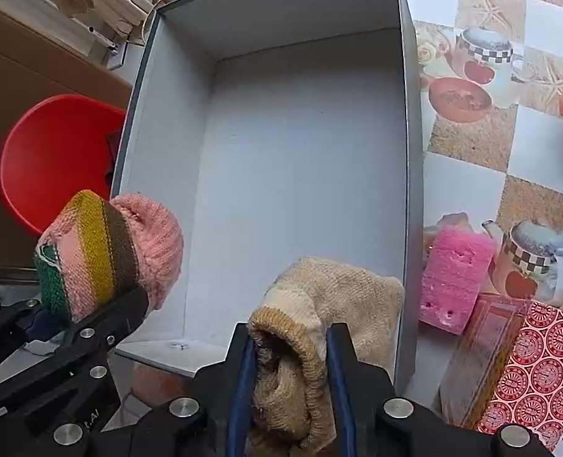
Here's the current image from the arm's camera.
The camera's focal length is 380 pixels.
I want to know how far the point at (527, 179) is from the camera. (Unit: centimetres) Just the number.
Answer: 25.0
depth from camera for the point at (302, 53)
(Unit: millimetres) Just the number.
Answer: 329
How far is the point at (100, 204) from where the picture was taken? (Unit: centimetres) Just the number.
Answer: 17.9
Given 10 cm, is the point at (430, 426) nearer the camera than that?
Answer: Yes.
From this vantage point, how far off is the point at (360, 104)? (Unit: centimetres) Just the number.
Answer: 30.3
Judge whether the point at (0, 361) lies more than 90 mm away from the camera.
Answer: Yes.
